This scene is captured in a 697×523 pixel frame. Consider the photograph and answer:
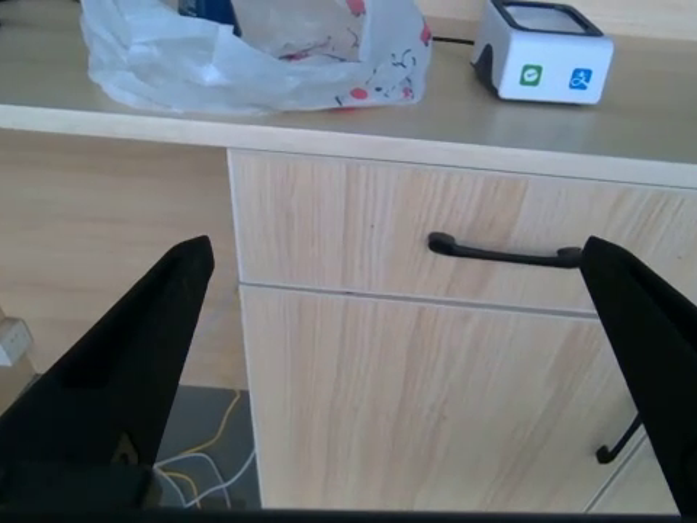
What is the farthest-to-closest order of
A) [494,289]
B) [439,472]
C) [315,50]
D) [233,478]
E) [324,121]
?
[233,478] → [439,472] → [315,50] → [494,289] → [324,121]

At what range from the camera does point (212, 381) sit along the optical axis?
124.1cm

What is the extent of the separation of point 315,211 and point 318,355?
17.2 centimetres

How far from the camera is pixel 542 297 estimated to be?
42.5 centimetres

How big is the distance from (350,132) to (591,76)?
9.21 inches

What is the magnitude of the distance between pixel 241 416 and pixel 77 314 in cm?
46.2

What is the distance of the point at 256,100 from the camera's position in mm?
332

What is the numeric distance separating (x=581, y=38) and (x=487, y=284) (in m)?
0.225

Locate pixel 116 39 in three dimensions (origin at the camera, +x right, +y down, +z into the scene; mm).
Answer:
(-170, -162, 357)

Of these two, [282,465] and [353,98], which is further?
[282,465]

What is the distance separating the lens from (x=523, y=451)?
56.5 cm

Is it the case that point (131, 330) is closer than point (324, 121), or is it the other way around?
point (131, 330)

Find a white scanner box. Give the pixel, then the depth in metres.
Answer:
(546, 47), 0.401 metres

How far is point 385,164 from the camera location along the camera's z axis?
356 mm

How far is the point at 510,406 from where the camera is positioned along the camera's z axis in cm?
52.0

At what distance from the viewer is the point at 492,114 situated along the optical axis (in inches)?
15.60

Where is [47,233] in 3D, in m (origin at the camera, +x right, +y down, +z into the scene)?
(-0.627, -0.058, 1.010)

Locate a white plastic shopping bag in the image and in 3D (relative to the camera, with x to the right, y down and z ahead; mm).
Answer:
(257,53), at (-52, -119, 276)

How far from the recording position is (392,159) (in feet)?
1.149
